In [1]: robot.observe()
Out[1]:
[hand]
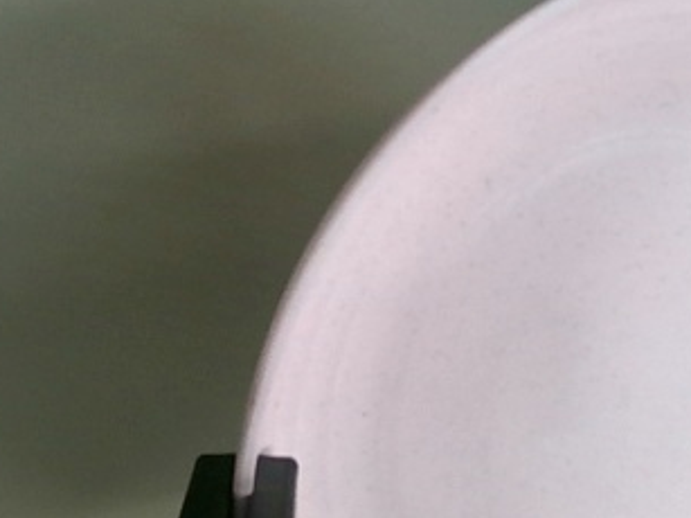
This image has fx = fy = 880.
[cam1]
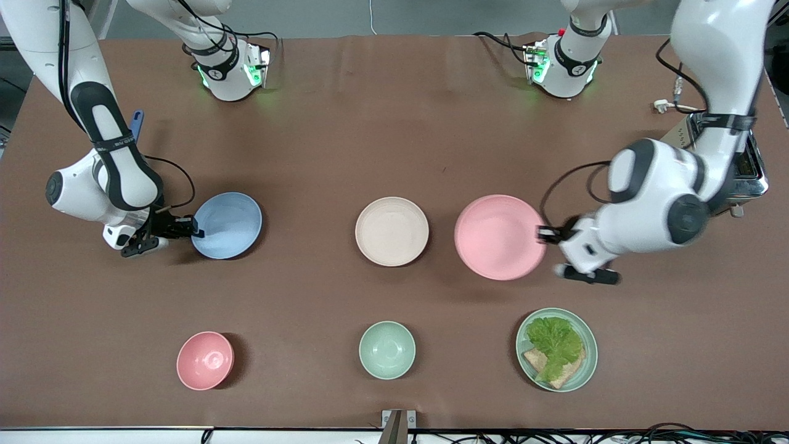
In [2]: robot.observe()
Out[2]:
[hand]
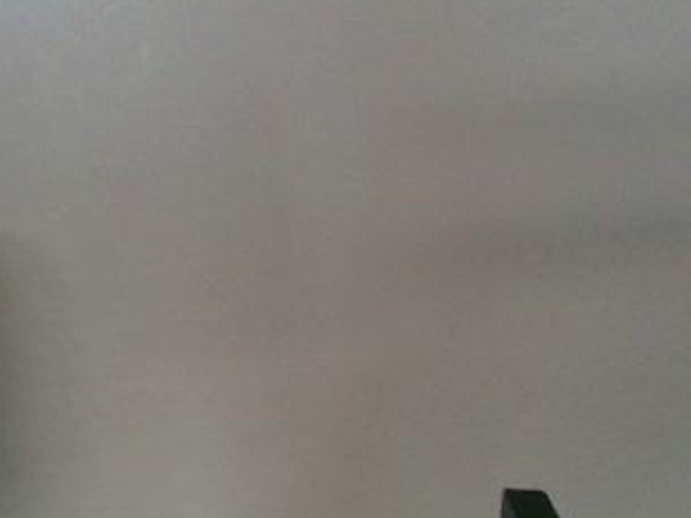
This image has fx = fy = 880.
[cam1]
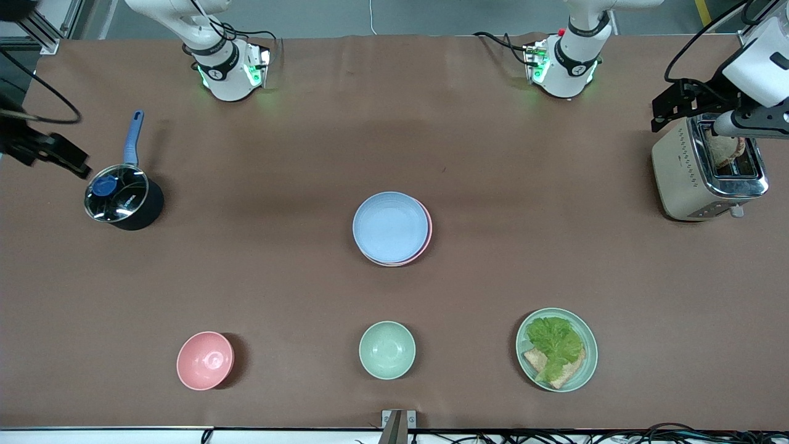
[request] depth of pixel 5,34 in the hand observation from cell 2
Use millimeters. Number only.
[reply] 600
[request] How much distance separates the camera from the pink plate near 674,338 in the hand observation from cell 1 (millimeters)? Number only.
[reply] 198
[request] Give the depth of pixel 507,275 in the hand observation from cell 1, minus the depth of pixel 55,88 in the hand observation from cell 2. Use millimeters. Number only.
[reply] -436
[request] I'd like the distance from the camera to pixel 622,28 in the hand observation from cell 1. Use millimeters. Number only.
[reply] 158
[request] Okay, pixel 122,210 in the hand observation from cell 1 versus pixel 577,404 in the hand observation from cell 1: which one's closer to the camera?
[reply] pixel 577,404 in the hand observation from cell 1
